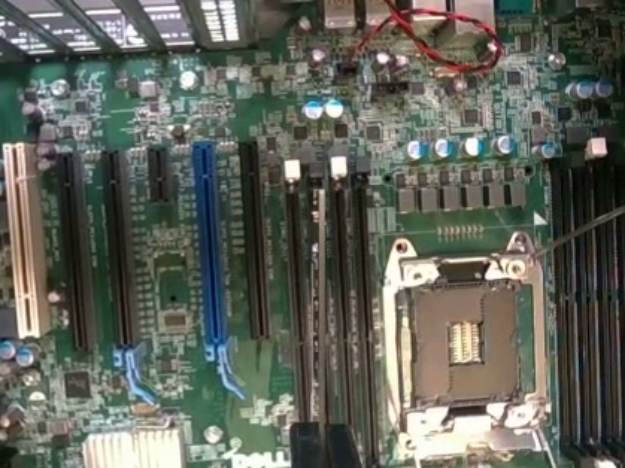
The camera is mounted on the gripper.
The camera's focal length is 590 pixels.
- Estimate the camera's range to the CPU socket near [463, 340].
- 28.3 cm.
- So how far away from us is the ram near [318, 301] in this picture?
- 25.6 cm.
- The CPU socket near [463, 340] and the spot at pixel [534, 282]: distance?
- 4.4 cm.
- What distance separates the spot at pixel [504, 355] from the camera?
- 28.5 cm.
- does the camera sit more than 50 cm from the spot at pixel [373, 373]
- No.
